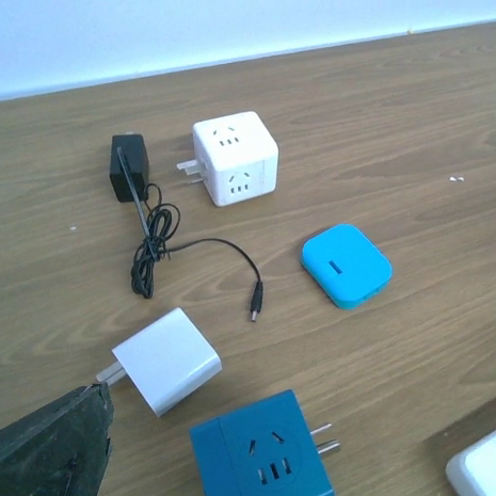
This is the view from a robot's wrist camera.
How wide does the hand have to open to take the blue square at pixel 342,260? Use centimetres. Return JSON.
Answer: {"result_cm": 6.7}
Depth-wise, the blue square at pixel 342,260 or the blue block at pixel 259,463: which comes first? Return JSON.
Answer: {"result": "blue block"}
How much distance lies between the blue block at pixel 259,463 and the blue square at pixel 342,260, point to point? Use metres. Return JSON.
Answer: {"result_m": 0.172}
